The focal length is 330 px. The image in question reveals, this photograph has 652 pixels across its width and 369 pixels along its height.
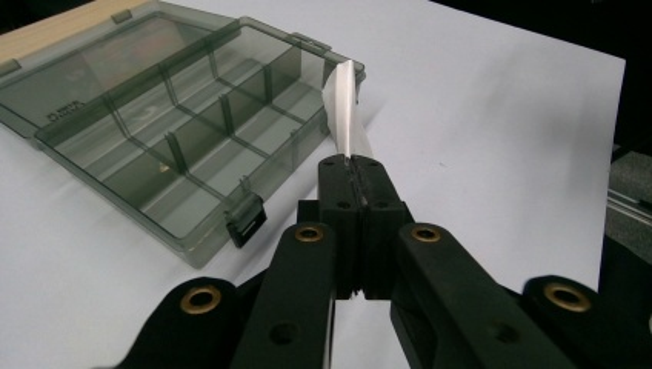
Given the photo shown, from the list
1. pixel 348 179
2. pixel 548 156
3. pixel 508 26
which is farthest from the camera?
pixel 508 26

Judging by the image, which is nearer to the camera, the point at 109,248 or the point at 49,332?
the point at 49,332

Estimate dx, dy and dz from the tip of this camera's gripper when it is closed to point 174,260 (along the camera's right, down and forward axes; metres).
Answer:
(-0.102, 0.044, 0.090)

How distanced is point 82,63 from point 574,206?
43.7 centimetres

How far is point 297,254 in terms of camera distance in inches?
2.68

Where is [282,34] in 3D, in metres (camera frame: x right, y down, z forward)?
(-0.040, -0.135, 0.299)

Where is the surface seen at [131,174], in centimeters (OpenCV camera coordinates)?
(-11.8, -0.6, 20.1)

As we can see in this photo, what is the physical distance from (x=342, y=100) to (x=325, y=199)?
1.79 inches

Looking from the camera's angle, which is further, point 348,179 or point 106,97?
point 106,97

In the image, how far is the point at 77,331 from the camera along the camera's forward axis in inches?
6.85

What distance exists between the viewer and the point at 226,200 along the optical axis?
184 millimetres

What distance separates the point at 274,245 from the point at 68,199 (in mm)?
144

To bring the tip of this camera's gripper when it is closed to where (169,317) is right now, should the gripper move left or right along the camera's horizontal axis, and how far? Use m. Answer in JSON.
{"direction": "left", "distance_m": 0.036}

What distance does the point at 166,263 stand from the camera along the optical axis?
0.658 feet

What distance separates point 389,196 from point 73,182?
0.24 metres

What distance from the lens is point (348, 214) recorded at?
8.3 cm

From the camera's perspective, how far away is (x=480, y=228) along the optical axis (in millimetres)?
234

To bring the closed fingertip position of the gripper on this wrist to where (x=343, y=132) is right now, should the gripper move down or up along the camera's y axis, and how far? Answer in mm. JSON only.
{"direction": "up", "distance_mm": 21}

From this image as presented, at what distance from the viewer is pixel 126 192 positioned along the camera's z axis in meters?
0.20

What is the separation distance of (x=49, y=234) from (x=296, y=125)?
0.603 ft

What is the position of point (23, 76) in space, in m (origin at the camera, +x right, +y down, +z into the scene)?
(-0.262, -0.094, 0.287)

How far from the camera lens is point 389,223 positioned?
0.269 feet

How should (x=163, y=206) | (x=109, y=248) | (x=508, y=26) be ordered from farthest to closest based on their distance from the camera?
(x=508, y=26), (x=163, y=206), (x=109, y=248)

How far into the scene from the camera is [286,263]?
65 mm

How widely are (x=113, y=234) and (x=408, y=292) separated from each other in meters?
0.20

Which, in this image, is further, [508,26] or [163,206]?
[508,26]

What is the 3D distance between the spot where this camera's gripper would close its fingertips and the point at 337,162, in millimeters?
12
